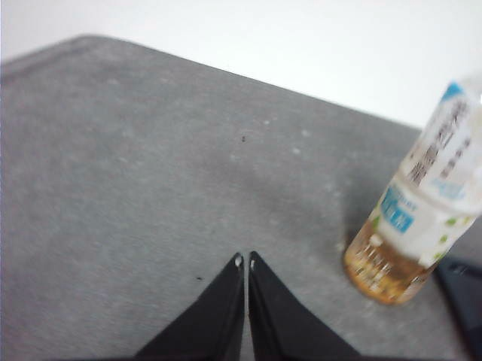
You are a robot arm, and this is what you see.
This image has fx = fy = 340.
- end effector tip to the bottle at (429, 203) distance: 16.9 cm.
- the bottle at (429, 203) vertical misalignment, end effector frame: 2.6 cm down.
